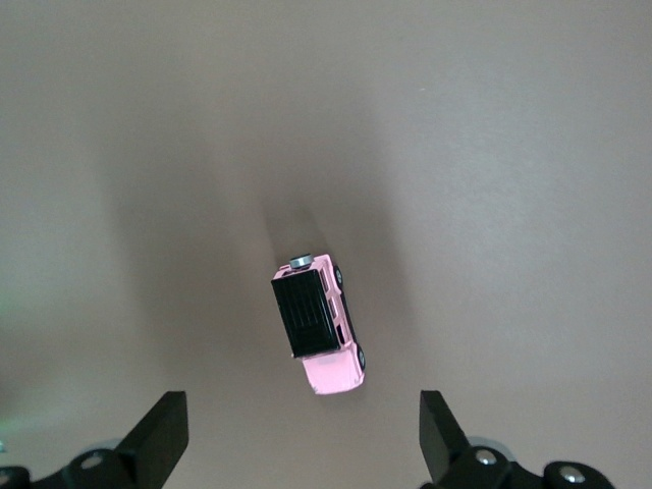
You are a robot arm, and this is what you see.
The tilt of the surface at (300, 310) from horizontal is 2 degrees.
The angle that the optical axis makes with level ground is 75 degrees.
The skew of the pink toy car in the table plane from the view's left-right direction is 73 degrees.
